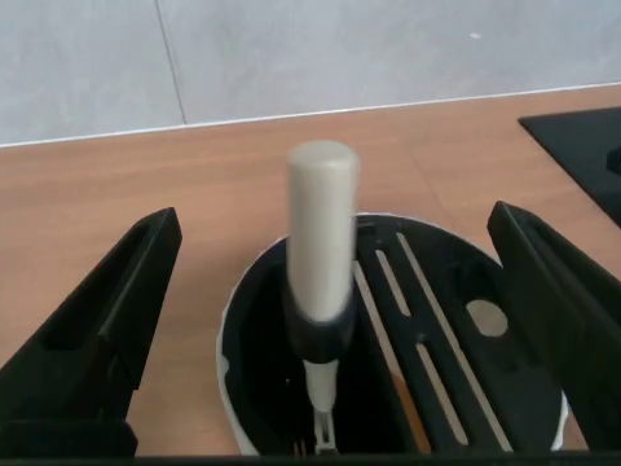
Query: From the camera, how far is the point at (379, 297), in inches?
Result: roughly 7.6 in
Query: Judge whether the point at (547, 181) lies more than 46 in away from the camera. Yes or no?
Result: no
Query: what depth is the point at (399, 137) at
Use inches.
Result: roughly 25.8 in
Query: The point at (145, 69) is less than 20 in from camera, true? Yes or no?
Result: no
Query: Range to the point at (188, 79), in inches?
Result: roughly 24.7 in
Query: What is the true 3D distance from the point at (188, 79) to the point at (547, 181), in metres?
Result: roughly 0.544 m
